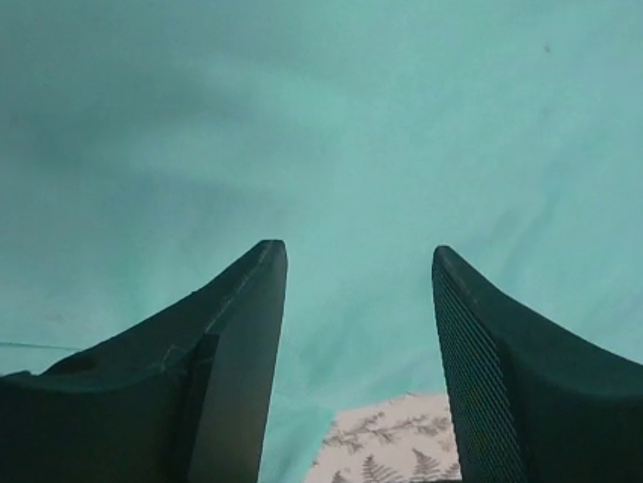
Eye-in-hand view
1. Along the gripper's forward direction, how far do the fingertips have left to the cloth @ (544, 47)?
8.7 centimeters
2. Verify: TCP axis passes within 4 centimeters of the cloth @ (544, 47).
No
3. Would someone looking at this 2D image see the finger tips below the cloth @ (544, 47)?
Yes
